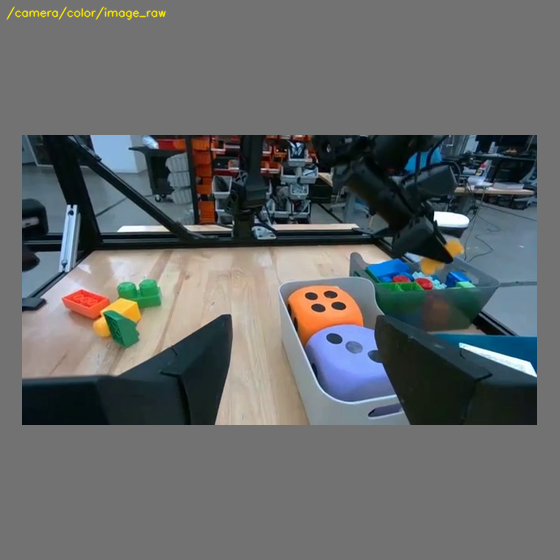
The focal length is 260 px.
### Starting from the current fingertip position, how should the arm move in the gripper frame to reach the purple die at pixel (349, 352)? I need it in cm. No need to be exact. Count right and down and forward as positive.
(5, 9, 11)

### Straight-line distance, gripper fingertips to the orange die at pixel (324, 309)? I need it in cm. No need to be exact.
20

